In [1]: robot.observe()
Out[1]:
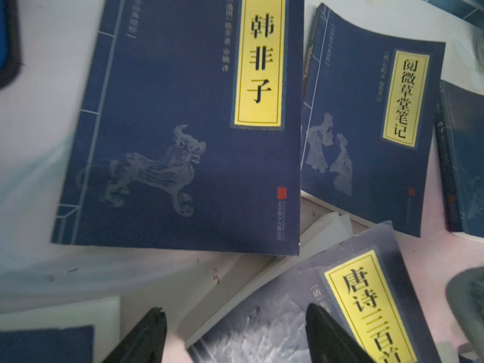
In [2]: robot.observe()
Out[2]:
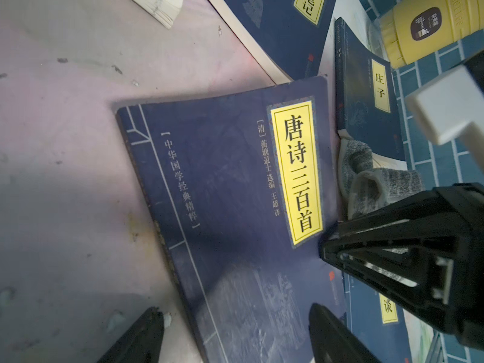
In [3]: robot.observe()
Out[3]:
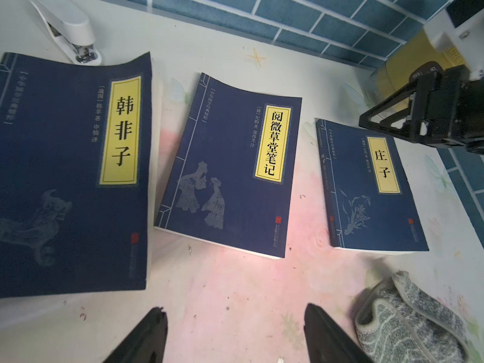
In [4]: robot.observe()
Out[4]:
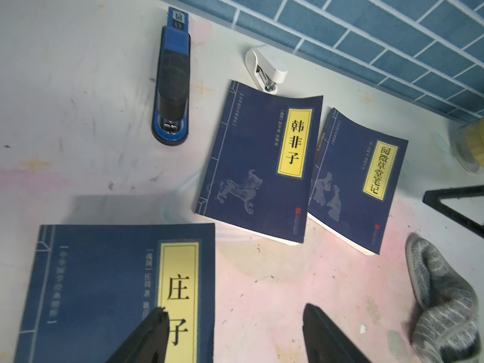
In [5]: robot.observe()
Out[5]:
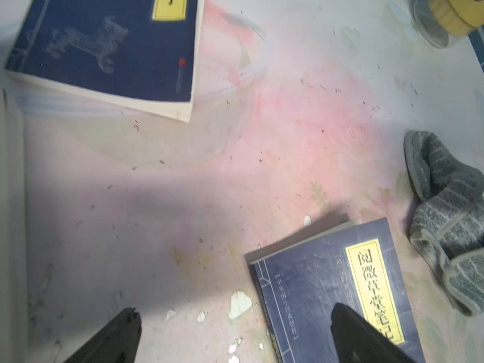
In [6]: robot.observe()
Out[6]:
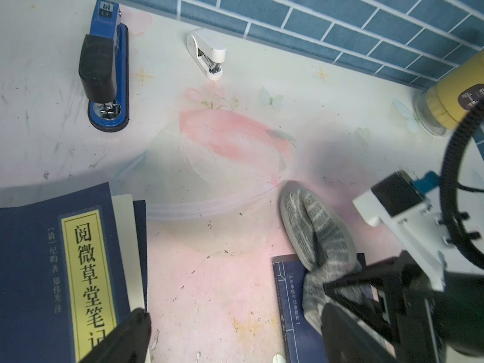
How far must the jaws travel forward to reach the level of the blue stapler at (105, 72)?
Around 0.159m.
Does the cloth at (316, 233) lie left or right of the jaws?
Right.
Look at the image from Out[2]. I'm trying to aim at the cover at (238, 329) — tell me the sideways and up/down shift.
Right 0.001m / down 0.033m.
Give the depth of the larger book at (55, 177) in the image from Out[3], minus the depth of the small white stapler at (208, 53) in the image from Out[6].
-0.122m.
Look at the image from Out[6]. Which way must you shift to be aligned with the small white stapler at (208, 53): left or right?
Left.
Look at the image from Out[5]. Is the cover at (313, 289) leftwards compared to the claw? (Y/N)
N.
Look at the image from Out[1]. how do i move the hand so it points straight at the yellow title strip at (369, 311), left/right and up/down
Right 0.082m / down 0.028m.
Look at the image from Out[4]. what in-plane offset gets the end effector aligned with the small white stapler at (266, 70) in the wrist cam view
Right 0.042m / up 0.103m.
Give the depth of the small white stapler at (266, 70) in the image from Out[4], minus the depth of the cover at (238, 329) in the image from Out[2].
0.157m.
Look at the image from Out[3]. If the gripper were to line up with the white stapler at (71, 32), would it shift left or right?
Left.
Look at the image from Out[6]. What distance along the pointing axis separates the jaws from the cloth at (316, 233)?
Around 0.147m.
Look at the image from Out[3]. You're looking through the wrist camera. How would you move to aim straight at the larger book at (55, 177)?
Left 0.137m / up 0.029m.
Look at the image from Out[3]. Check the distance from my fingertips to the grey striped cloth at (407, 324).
Around 0.264m.
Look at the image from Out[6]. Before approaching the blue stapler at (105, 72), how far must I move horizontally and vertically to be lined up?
Left 0.124m / up 0.097m.
